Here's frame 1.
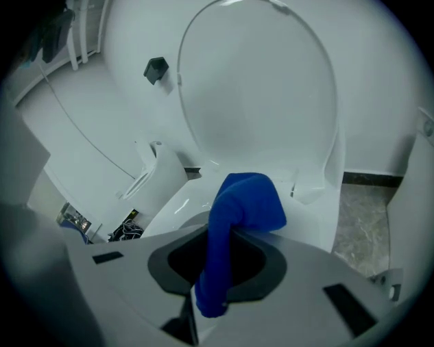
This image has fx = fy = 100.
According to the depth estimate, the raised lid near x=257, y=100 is 155 mm from the camera.
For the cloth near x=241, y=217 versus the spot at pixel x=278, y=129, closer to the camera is the cloth near x=241, y=217.
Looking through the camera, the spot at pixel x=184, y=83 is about 230 mm away.
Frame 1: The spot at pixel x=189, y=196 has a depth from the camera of 269 mm.
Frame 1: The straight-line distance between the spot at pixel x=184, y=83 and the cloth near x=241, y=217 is 344 mm.
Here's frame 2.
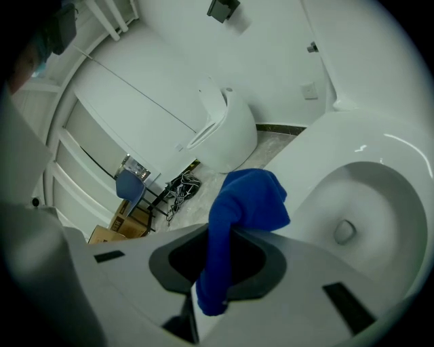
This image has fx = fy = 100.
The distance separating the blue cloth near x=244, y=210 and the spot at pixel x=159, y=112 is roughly 1627 mm.
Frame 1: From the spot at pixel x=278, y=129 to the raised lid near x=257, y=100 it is 64 mm.
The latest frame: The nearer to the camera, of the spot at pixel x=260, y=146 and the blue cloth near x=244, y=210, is the blue cloth near x=244, y=210.
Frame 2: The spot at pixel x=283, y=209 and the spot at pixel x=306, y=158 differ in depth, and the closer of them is the spot at pixel x=283, y=209.
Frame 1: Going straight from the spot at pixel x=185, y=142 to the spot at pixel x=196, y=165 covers 317 mm.
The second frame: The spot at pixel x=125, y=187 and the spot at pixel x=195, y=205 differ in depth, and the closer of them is the spot at pixel x=195, y=205.
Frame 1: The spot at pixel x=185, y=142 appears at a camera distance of 997 mm.
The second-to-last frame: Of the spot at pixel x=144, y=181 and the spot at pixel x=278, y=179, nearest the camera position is the spot at pixel x=278, y=179.
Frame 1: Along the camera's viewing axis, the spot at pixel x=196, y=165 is 1208 mm out.
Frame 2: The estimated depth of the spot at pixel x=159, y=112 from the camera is 1175 mm.
